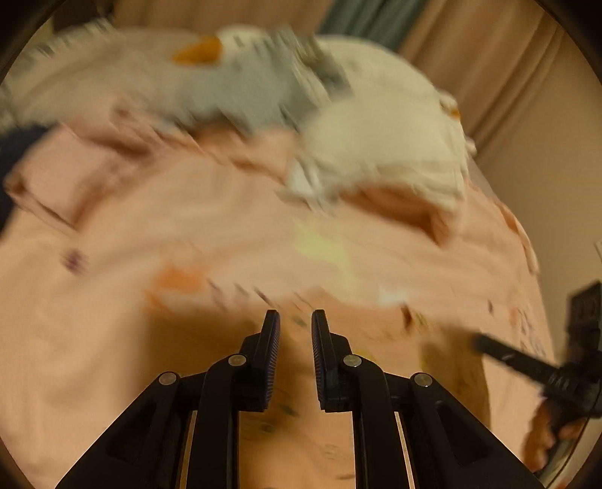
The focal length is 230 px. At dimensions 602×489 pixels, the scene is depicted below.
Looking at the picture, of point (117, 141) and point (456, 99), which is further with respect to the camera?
point (456, 99)

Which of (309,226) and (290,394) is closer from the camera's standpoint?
(290,394)

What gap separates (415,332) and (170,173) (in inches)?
13.51

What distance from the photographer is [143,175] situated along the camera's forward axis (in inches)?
8.62

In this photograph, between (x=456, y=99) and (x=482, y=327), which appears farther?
(x=456, y=99)

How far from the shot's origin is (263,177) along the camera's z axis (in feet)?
0.936

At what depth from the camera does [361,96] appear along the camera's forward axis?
10.87 inches

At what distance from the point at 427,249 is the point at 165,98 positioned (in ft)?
1.445

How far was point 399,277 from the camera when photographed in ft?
0.878

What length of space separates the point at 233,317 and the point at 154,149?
240 mm

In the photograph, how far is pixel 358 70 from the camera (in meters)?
0.395

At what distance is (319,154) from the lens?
0.266 meters

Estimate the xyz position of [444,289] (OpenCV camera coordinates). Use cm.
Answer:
(21.0, 4.6, 28.8)

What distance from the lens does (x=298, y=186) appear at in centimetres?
27.4

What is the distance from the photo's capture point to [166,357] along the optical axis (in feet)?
0.456

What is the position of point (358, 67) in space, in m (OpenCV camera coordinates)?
(0.138, -0.448, 0.397)

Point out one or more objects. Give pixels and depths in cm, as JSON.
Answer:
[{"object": "pink bedspread", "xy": [113, 320], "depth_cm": 13.2}]

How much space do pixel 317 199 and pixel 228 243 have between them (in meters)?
0.128
